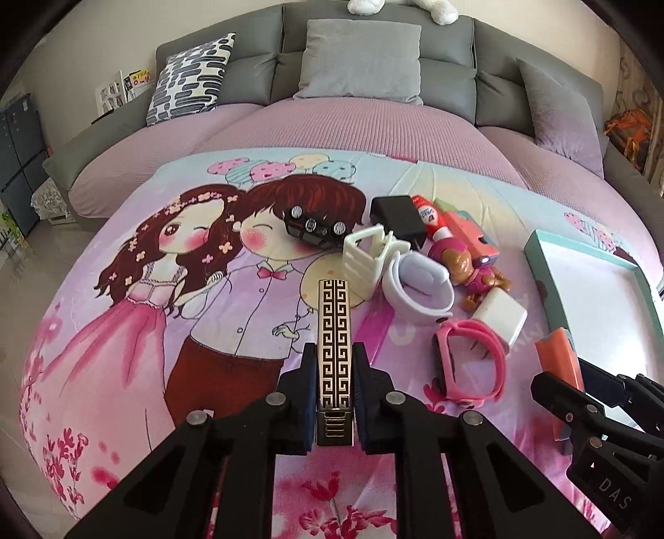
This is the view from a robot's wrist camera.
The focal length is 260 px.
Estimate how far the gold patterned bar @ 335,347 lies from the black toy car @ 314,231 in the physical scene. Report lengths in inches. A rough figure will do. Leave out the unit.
5
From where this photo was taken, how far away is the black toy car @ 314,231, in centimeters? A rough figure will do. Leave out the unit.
22
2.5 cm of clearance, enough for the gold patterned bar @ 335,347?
Yes.
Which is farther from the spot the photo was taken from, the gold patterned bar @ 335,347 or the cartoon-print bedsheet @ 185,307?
cartoon-print bedsheet
